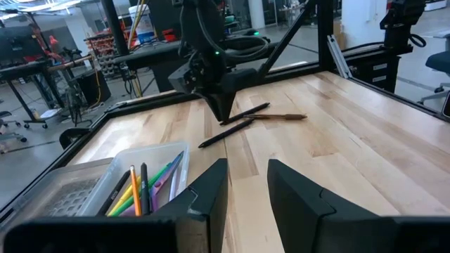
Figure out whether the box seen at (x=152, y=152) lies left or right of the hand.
Left, I think.
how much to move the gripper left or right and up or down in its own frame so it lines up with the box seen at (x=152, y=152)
It's 15.6 cm left and 13.7 cm down.
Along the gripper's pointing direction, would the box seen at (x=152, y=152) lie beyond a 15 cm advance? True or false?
true
